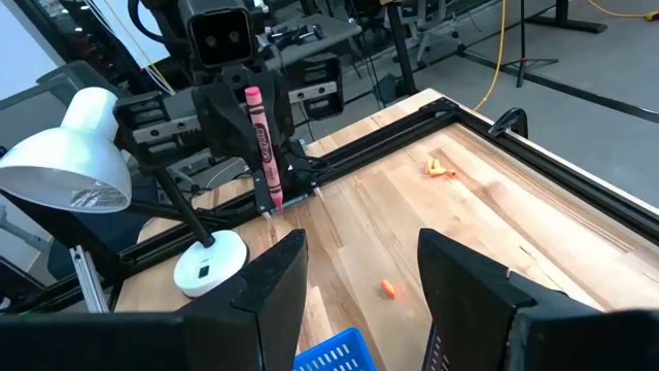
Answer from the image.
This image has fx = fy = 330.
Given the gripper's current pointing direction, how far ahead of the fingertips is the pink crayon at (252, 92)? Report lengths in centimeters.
11 centimeters
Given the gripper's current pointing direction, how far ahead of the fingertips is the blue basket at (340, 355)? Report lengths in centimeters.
17 centimeters
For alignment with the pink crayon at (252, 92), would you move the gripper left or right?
left
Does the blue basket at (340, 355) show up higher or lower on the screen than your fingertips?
lower
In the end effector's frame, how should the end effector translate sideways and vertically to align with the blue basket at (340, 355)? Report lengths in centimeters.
1 centimeter left and 23 centimeters down
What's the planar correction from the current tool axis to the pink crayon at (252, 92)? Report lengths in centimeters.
6 centimeters left, 4 centimeters up
